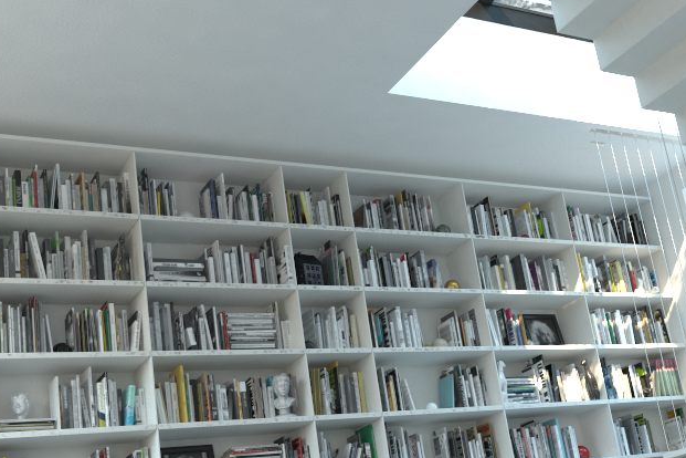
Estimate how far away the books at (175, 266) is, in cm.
529.0
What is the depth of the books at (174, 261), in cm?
530.1
